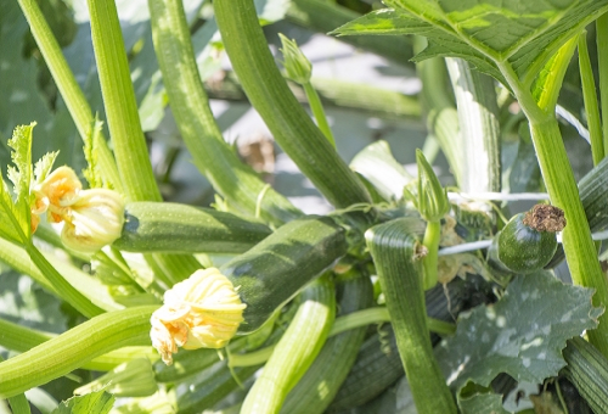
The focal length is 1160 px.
How far should the jaws open to grab the small zucchini fruit near (283, 266) in centimetres? Answer in a sentence. The true width of the small zucchini fruit near (283, 266) is 4.8 cm.
To grasp the open yellow flower near (197, 314), what opening width is needed in centimetres? Answer in a sentence. Edge to edge, the open yellow flower near (197, 314) spans 5.5 cm.
Of the two, the open yellow flower near (197, 314) and the ribbed stem near (477, 127), which is closest to the camera? Answer in a sentence. Comparing the open yellow flower near (197, 314) and the ribbed stem near (477, 127), the smaller distance from the camera belongs to the open yellow flower.
Edge to edge, how wide is the green zucchini fruit near (186, 229) in centimetres? Answer in a sentence. The span of the green zucchini fruit near (186, 229) from edge to edge is 3.8 cm.
What's the depth of the large green leaf near (518, 333) in this frame in centimetres? Answer in a sentence. The picture puts the large green leaf near (518, 333) at a depth of 92.1 cm.
Please work out how wide the ribbed stem near (477, 127) is. (in centimetres) Answer in a sentence. To fit around the ribbed stem near (477, 127), the fingers should spread 3.5 cm.
